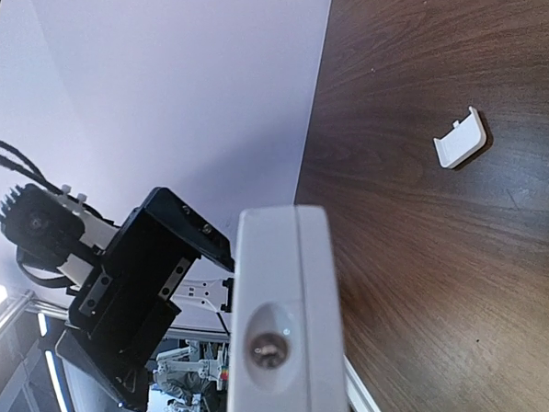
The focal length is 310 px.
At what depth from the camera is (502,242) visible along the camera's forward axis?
0.195 metres

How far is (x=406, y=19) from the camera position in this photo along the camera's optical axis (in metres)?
0.343

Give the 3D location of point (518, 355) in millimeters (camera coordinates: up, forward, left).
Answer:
(-108, 158, -174)

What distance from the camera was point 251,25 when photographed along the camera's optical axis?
26.55 inches

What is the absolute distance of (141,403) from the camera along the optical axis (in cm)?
14.1

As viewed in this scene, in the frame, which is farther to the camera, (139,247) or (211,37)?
(211,37)

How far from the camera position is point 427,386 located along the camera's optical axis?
239 mm

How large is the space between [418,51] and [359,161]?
18.7 centimetres

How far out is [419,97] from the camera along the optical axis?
1.045 feet

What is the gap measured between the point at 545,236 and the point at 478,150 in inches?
3.99

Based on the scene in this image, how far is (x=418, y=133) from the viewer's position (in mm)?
318

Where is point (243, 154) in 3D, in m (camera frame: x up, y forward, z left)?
(0.123, 0.746, 0.076)

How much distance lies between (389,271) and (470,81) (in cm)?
22.7

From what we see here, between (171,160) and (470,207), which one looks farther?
(171,160)

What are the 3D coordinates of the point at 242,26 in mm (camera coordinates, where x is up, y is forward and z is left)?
(438, 672, 80)

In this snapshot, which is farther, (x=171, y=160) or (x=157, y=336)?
(x=171, y=160)

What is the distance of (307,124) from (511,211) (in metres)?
0.604

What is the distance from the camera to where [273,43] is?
690mm

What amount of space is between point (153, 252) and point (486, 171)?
0.268 meters

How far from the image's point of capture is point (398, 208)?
1.123 ft

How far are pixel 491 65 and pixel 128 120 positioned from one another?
730 mm

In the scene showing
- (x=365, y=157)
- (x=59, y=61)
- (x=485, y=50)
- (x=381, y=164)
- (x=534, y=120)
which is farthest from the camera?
(x=59, y=61)

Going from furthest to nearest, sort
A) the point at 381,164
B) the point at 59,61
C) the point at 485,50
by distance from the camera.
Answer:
the point at 59,61
the point at 381,164
the point at 485,50
